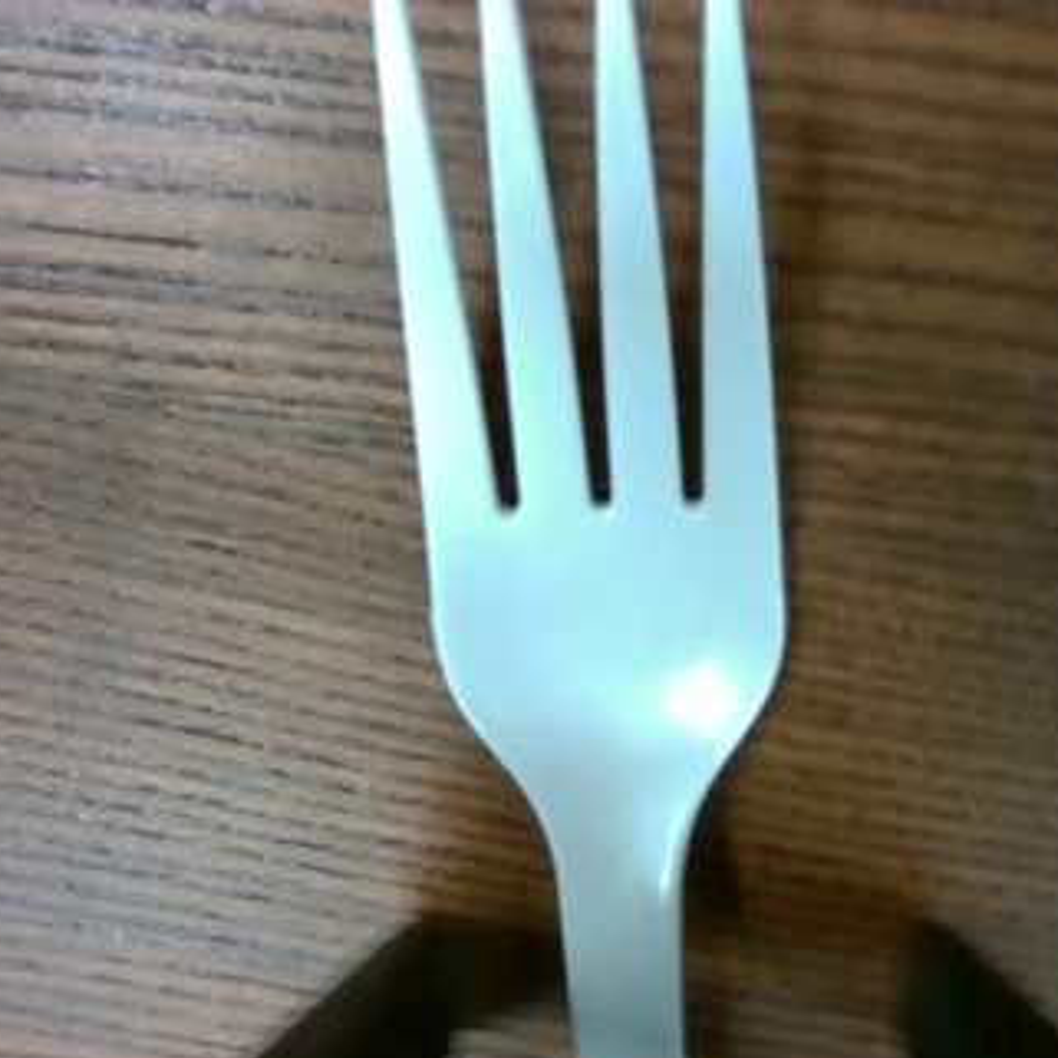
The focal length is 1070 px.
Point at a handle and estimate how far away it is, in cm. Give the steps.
Location: (624, 921)
Edges: (572, 1016), (684, 1014)
Size in pixels = sqrt((684 - 572)^2 + (1016 - 1014)^2) = 112 px
Real size: about 1.0 cm
Distance = focal length * real size / size in pixels = 1070 * 1.0 / 112 = 9.6 cm
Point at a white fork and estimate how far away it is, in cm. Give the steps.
Location: (608, 608)
Edges: (434, 602), (778, 570)
Size in pixels = sqrt((778 - 434)^2 + (602 - 570)^2) = 345 px
Real size: about 2.7 cm
Distance = focal length * real size / size in pixels = 1070 * 2.7 / 345 = 8.4 cm
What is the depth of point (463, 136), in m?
0.078
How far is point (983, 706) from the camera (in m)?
0.091
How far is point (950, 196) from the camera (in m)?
0.079
